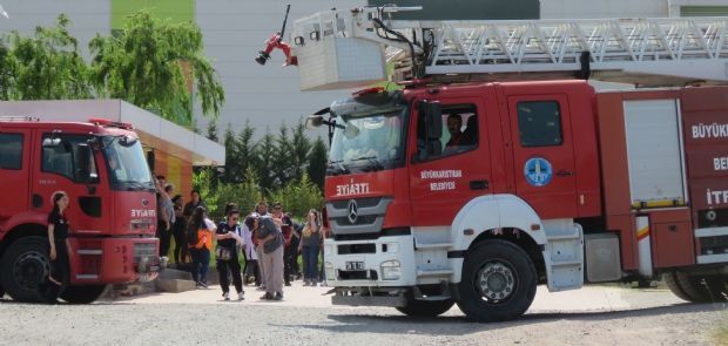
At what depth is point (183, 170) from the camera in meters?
30.5

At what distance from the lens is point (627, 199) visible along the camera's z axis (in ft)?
46.6

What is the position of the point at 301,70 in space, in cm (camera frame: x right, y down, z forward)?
(-81, -131, 1472)

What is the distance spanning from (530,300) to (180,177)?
17.8 metres

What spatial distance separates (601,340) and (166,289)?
39.2 ft

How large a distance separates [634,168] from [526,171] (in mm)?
1501

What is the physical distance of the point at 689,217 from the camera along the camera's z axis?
1445 cm

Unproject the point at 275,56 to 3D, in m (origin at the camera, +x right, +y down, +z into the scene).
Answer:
(-5.69, -7.47, 73.50)

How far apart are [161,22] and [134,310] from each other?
1079 inches

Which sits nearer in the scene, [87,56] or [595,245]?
[595,245]

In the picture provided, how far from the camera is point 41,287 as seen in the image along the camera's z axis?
16.6m

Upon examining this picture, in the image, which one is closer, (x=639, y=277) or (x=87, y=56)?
(x=639, y=277)

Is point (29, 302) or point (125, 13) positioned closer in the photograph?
point (29, 302)

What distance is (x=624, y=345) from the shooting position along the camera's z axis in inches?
449

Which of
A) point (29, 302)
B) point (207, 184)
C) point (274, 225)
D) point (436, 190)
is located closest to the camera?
point (436, 190)

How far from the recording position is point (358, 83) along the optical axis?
1425cm

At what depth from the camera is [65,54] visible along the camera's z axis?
4094 cm

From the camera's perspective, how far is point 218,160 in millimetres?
33719

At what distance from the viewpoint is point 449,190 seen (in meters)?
13.6

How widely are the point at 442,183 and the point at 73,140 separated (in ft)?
20.0

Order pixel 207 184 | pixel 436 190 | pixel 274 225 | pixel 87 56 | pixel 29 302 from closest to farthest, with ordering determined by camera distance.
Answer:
pixel 436 190 < pixel 29 302 < pixel 274 225 < pixel 207 184 < pixel 87 56

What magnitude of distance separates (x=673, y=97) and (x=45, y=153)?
890 centimetres

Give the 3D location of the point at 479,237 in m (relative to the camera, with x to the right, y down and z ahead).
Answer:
(1.40, 0.78, 13.84)
